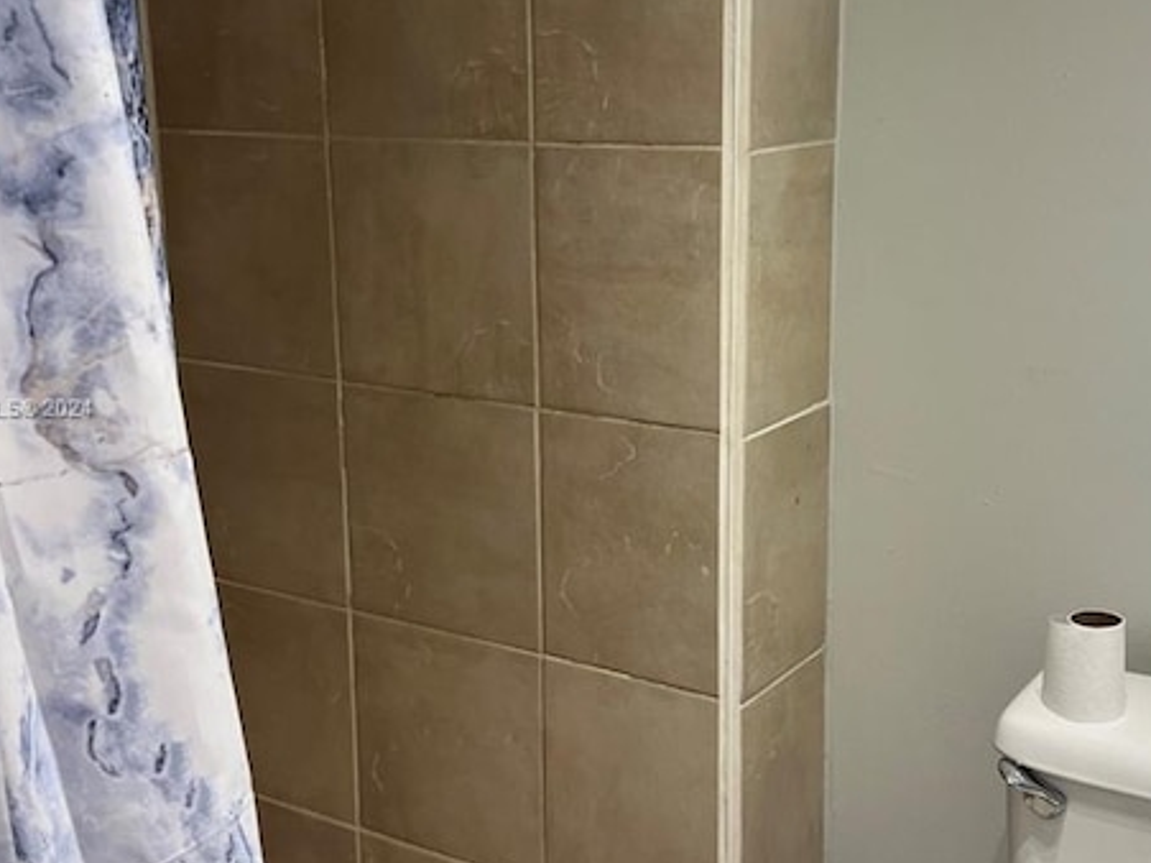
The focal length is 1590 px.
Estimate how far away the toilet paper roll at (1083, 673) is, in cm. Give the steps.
Edge pixels: (1084, 609), (1084, 724)
Real size ≈ 10.9 cm
Size in the image = 724 - 609 = 115 px
Depth = focal length * real size / size in the image = 1590 * 10.9 / 115 = 150.7 cm
